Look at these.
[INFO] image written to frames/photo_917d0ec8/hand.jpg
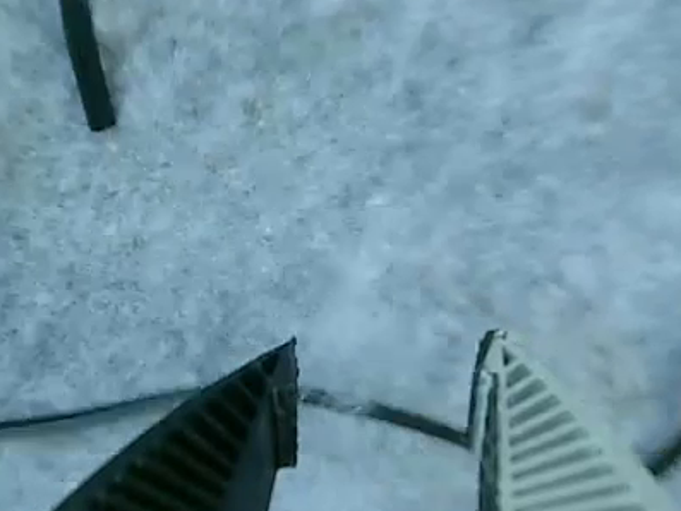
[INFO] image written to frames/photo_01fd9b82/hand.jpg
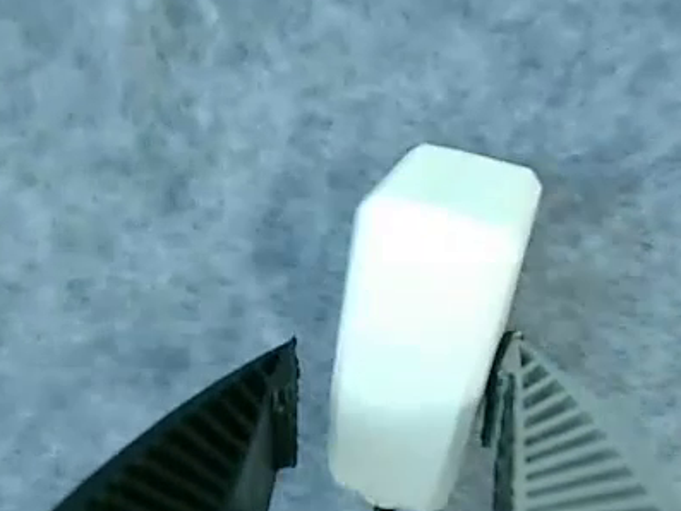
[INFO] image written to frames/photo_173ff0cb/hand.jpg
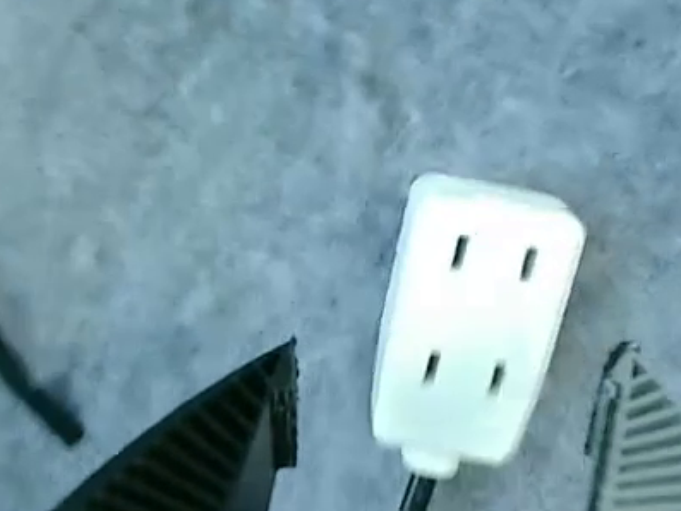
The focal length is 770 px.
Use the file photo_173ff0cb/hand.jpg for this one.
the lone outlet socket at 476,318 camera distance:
13.0 centimetres
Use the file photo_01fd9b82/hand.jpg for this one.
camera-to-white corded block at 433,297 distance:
10.6 centimetres
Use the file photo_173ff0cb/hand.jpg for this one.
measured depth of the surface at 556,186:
14.8 centimetres
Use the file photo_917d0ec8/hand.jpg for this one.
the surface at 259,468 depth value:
11.2 centimetres
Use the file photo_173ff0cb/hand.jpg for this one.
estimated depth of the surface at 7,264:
15.7 centimetres
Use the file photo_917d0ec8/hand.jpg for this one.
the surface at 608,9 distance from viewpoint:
13.3 centimetres
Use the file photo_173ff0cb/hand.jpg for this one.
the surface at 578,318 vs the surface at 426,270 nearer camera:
The surface at 426,270
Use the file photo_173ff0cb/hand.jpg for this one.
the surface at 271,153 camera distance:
14.6 centimetres
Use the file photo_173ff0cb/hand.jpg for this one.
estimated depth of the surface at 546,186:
14.8 centimetres
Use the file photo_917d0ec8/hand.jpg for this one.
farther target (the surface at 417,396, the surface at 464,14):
The surface at 417,396
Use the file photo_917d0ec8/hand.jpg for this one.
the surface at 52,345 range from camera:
16.3 centimetres
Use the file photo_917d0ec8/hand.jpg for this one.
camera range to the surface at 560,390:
11.0 centimetres
